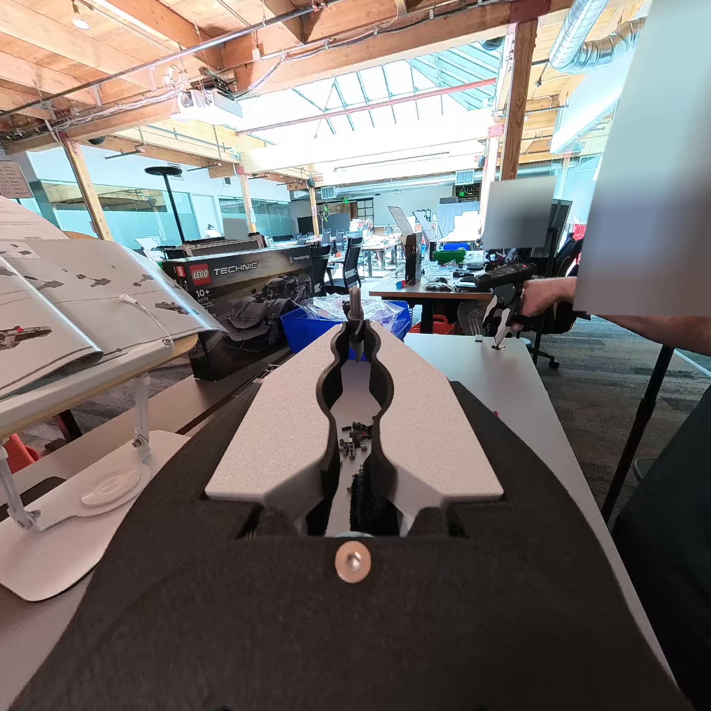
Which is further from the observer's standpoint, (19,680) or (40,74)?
(40,74)

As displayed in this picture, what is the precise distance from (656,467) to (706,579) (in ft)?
0.415

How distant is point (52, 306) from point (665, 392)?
9.373 ft

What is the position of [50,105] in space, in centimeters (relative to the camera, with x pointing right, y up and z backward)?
(-466.1, 381.3, -455.4)

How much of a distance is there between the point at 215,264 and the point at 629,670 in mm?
706

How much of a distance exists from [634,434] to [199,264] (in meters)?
1.316

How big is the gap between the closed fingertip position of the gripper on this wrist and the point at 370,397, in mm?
428

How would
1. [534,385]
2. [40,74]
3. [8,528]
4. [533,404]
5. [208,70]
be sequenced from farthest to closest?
[40,74], [208,70], [534,385], [533,404], [8,528]

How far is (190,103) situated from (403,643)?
16.886 feet

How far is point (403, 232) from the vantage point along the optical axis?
2.181 meters

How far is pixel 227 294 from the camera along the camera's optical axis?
655mm

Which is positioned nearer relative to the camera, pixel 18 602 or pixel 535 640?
pixel 535 640

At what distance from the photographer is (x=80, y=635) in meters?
0.045

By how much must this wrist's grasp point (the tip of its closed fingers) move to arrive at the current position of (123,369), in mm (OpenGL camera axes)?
(-264, -31, -187)

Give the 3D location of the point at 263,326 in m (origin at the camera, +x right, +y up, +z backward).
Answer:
(-0.235, 0.075, -0.759)

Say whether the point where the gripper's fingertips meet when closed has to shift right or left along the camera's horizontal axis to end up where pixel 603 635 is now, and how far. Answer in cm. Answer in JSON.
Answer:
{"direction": "right", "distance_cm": 3.7}

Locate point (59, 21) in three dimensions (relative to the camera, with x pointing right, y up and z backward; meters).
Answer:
(-3.270, 3.687, -3.291)

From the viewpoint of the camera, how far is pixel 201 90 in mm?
3618

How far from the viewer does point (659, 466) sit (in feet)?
1.131

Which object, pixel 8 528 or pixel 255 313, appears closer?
pixel 8 528

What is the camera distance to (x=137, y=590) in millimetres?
49

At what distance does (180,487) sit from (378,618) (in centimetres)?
4.8

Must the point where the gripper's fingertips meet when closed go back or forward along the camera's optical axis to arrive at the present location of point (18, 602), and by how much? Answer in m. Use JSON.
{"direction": "forward", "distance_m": 0.124}

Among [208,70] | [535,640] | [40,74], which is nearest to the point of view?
[535,640]

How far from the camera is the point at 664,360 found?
838 mm

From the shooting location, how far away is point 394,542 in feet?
0.169

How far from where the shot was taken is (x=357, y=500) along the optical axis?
0.316 m
